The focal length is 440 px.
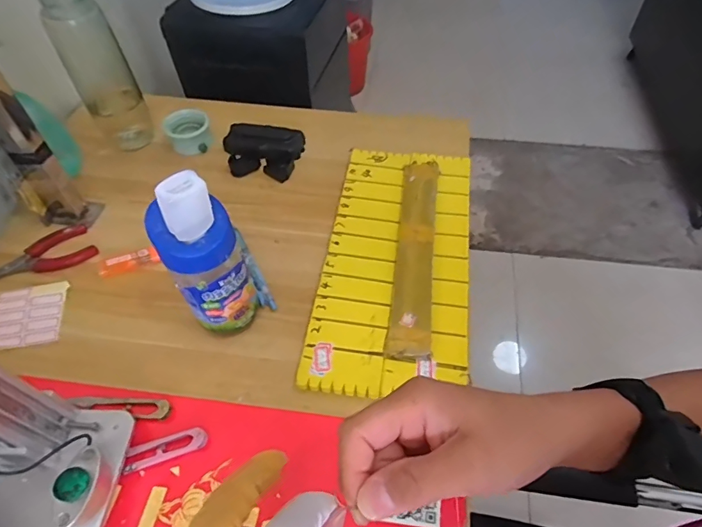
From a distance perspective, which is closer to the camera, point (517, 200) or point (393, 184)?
point (393, 184)

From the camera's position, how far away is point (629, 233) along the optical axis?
1408 millimetres

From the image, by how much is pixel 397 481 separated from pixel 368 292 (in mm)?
274

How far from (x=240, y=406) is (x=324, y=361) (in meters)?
0.09

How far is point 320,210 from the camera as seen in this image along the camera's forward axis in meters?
0.57

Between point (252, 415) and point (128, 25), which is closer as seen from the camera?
point (252, 415)

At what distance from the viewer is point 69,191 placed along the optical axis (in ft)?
1.78

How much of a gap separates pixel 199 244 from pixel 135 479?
209 millimetres

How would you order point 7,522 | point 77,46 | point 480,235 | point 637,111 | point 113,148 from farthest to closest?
point 637,111 → point 480,235 → point 113,148 → point 77,46 → point 7,522

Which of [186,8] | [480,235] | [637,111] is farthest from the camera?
[637,111]

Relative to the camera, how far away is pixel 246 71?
786 mm

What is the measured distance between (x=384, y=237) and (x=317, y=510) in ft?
1.20

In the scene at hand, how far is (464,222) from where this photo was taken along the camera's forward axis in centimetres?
53.8

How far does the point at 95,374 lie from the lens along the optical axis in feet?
1.45

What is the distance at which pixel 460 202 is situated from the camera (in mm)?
559

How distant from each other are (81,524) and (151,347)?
0.17 metres

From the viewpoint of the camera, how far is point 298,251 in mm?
532

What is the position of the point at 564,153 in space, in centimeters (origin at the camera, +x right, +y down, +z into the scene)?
(80.9, -41.2, 165.7)

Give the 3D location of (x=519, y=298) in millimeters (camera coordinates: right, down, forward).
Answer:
(509, 108, 1302)

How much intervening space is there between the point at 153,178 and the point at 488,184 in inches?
50.91

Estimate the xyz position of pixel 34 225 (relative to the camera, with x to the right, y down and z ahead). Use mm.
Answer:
(-384, -44, 565)

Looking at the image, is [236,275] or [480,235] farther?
[480,235]

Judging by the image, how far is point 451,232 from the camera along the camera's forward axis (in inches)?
20.75
